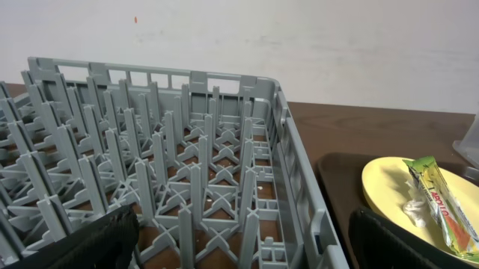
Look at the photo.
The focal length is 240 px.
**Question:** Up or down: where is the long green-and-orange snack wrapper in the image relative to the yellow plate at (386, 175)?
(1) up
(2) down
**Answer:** 2

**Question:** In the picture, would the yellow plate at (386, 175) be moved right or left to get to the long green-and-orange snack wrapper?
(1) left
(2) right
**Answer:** 2

